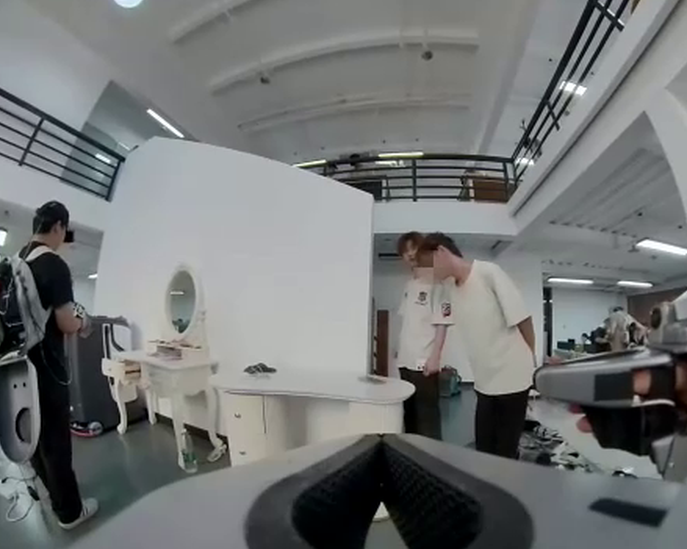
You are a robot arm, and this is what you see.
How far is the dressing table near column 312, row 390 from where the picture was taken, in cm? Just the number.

106.6

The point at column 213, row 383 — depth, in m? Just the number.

1.124

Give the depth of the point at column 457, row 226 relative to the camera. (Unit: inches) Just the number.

118.8

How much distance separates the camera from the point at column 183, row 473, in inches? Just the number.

46.3

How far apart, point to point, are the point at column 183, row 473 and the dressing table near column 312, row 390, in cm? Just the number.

129.7

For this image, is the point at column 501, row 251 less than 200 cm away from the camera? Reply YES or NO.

NO

